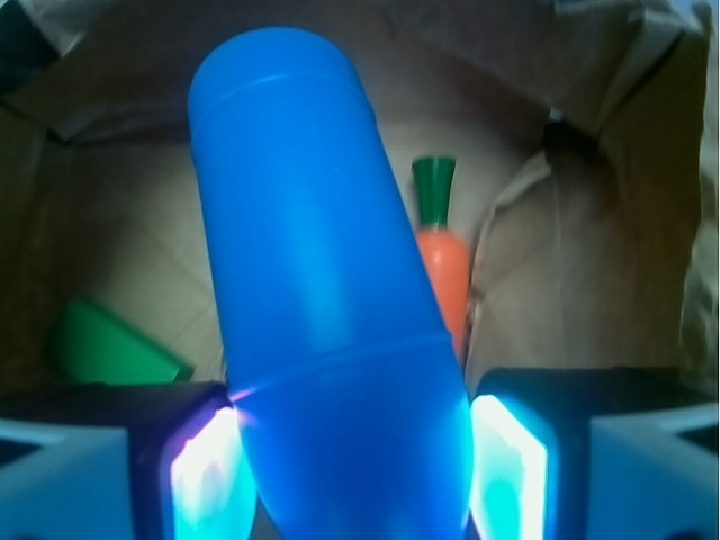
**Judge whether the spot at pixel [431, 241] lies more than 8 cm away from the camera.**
yes

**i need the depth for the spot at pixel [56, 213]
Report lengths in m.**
about 0.164 m

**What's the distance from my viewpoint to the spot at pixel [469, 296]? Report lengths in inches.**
about 6.6 in

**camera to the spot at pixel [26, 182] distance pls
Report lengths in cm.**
about 14.7 cm

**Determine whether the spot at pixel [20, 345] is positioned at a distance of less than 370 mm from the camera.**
yes

